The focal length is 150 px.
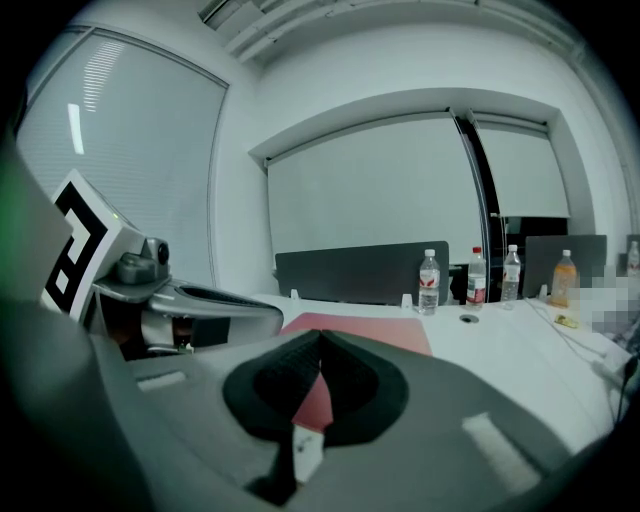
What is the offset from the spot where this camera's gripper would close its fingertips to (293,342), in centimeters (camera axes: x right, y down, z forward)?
(-1.0, 0.2, -2.0)

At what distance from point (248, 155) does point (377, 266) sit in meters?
1.15

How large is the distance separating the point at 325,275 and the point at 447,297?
1.688ft

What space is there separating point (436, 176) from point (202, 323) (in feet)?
3.07

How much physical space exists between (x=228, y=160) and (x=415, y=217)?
115.5 cm

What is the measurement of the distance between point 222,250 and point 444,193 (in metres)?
1.22

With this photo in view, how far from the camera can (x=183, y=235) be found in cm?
63.5

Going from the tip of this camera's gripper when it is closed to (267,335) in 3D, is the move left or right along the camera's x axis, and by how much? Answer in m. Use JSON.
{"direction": "left", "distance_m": 0.040}

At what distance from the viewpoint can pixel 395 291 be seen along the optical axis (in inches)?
21.72

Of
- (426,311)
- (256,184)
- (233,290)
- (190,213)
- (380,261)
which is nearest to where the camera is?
(426,311)

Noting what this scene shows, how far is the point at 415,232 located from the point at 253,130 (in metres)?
1.34

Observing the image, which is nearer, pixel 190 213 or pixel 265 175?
pixel 190 213

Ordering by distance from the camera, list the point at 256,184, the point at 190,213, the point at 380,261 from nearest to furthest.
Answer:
the point at 380,261
the point at 190,213
the point at 256,184

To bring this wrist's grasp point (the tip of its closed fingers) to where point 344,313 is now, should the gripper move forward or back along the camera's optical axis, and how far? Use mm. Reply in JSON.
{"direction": "forward", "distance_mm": 460}

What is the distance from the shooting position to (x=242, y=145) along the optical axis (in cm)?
88.1

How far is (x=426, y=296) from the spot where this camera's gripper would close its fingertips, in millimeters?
505

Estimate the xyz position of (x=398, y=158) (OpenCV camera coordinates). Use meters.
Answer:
(0.408, -0.505, 0.664)

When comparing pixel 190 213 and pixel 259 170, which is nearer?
pixel 190 213

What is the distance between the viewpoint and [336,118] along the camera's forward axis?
2.306 feet

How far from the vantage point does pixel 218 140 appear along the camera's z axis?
722 millimetres

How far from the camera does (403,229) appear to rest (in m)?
0.69

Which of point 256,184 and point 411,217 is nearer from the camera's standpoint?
point 411,217

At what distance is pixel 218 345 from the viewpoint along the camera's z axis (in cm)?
8.6

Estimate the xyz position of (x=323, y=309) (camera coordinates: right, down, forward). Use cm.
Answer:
(1.2, 23.4, 62.3)

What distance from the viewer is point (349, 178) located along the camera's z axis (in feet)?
2.60

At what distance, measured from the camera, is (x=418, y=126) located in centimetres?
58.7

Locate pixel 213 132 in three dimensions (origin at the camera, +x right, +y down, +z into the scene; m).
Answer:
(-0.717, -0.818, 0.716)
